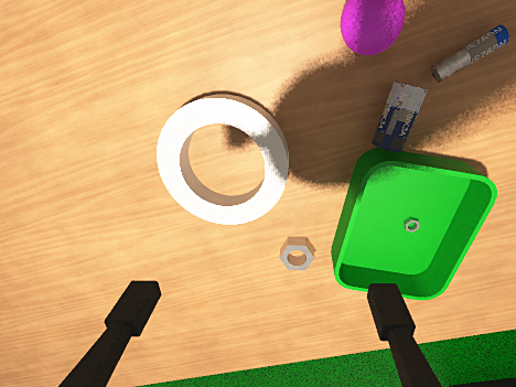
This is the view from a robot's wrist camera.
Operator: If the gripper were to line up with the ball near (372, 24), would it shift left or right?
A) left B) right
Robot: B
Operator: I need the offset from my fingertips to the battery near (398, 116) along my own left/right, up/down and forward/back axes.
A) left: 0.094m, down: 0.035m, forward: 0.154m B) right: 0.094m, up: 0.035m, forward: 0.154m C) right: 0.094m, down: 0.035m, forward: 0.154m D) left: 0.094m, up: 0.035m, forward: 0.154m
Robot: B
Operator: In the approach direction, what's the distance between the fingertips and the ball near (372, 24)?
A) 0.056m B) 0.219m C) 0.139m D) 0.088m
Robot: C
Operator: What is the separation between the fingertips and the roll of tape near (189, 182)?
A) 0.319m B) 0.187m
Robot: B
